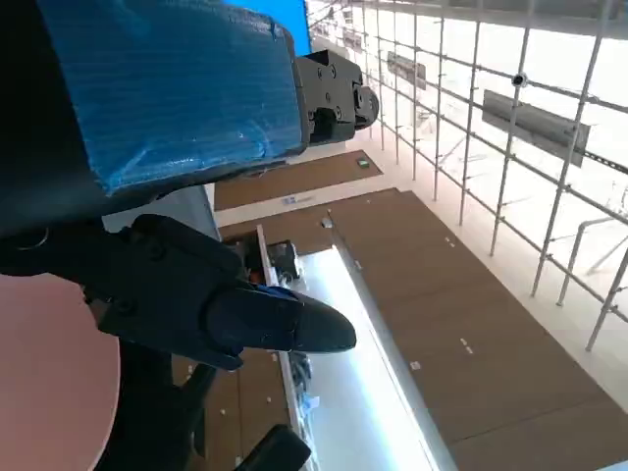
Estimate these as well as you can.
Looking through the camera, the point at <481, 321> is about 2.9 m away.
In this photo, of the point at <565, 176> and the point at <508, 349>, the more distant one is the point at <565, 176>.
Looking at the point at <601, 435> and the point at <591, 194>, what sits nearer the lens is the point at <601, 435>.
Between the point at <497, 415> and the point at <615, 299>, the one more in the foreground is the point at <497, 415>.
